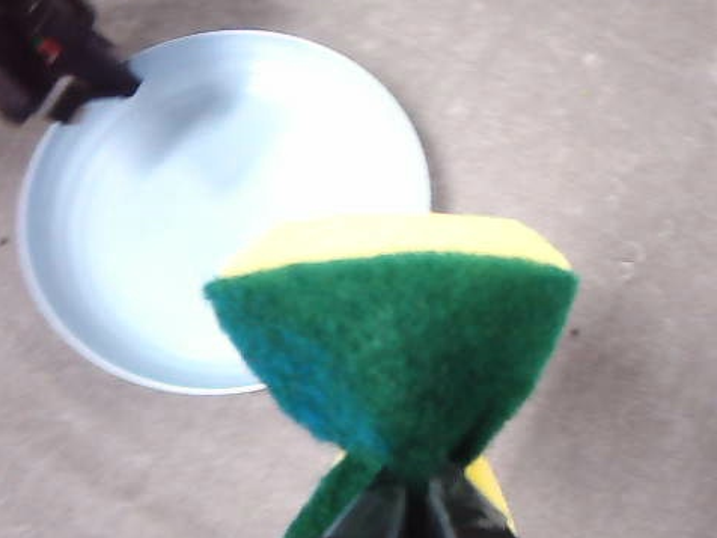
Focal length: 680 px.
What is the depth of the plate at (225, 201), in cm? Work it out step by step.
Actual size ≈ 20.3 cm
Opposite edges: (72, 348), (344, 56)
Apparent size = √((344 - 72)² + (348 - 56)²) = 399 px
Distance from the camera = focal length · actual size / apparent size = 680 · 20.3 / 399 = 34.6 cm
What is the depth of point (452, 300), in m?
0.122
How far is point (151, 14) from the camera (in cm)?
40.1
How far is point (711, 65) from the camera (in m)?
0.399
